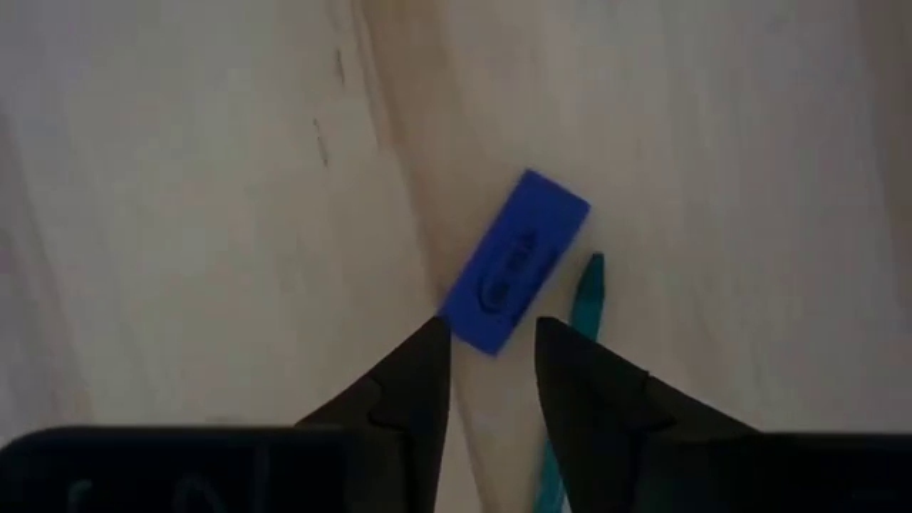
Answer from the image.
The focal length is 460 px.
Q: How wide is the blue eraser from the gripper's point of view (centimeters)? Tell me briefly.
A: About 2.1 centimeters, judging by the image.
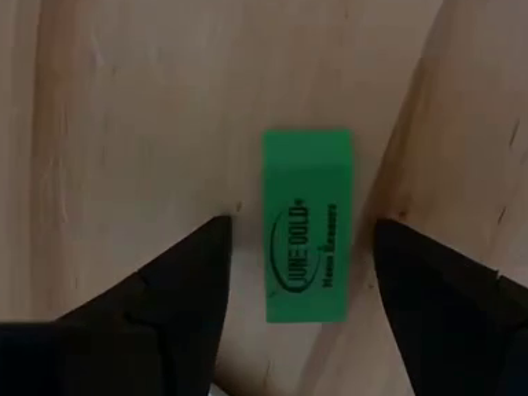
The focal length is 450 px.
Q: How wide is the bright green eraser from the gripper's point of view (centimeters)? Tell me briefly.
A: About 2.0 centimeters, judging by the image.
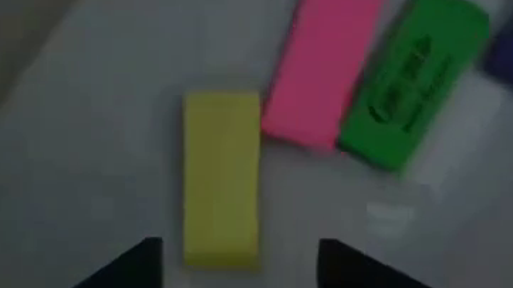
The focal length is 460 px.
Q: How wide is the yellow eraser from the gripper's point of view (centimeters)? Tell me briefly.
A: About 2.0 centimeters, judging by the image.
